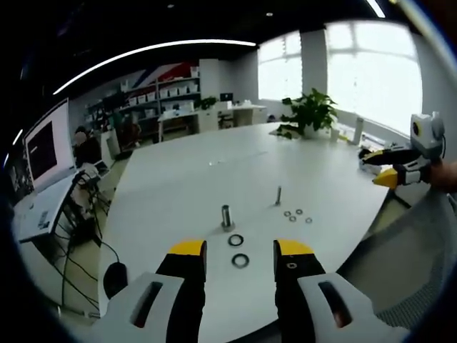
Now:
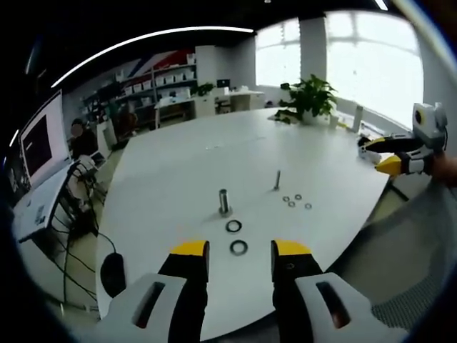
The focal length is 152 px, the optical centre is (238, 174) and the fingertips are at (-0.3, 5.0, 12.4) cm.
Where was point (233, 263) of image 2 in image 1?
[235, 275]
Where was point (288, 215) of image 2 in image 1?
[289, 229]
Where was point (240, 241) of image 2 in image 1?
[242, 255]
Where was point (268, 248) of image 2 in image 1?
[270, 250]
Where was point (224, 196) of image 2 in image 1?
[226, 211]
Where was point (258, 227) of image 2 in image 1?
[259, 241]
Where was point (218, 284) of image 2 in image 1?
[219, 293]
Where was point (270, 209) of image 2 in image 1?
[272, 223]
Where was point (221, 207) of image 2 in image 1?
[223, 222]
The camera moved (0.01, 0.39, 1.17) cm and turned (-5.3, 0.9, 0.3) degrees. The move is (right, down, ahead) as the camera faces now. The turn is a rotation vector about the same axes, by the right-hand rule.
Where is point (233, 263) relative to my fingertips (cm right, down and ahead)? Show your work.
Match in image 1: (235, 275)
Lens distortion: too large to triangulate
Estimated depth ≈ 24.4 cm
Right of the camera ≈ -0.8 cm
Down from the camera ≈ 16.2 cm
From the fingertips = (right, down, depth) - fingertips = (-0.8, 16.2, 24.4) - (-0.3, 5.0, 12.4) = (-0.5, 11.2, 12.0) cm
Between the fingers? no
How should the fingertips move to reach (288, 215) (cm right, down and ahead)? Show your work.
Match in image 1: (289, 229)
Lens distortion: small
With the camera's turn undone = (289, 229) rotated by (5.3, -0.9, -0.3) degrees = (285, 213)
Shift in x = 285 - 288 = -3 px, too small to triangulate
Estimated depth ≈ 33.1 cm
Right of the camera ≈ 11.8 cm
Down from the camera ≈ 9.5 cm
From the fingertips = (right, down, depth) - fingertips = (11.8, 9.5, 33.1) - (-0.3, 5.0, 12.4) = (12.1, 4.5, 20.7) cm
Between the fingers? no
